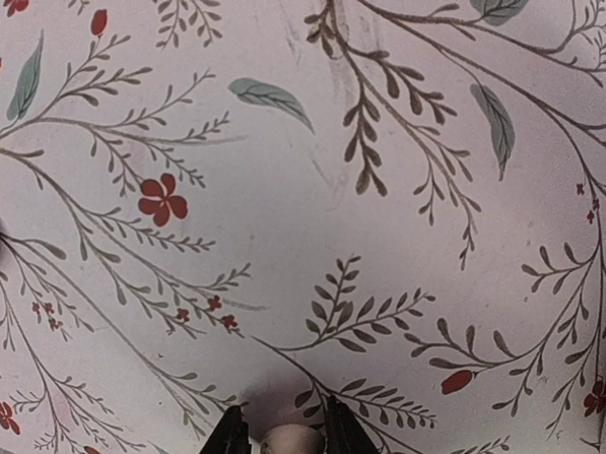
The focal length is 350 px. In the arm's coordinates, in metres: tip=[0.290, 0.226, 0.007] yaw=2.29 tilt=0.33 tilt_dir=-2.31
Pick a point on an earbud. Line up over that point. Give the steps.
Earbud: pixel (291, 447)
Spot straight below the gripper: (287, 419)
Error right in the picture ~ 0.002 m
Error up in the picture ~ -0.002 m
Picture right, in the arm's axes = (cos(yaw), sin(yaw)) = (cos(2.29), sin(2.29)) = (-0.659, 0.752)
Picture up, in the arm's axes = (-sin(yaw), cos(yaw)) = (-0.752, -0.659)
Move = error right * picture right + error up * picture up = 0.002 * (-0.659, 0.752) + (-0.002) * (-0.752, -0.659) = (0.000, 0.003) m
New position = tip + move = (0.290, 0.226) + (0.000, 0.003) = (0.290, 0.229) m
Distance to move = sqrt(0.000**2 + 0.003**2) = 0.003 m
Lined up already (within 0.02 m)? 0.003 < 0.02, so yes
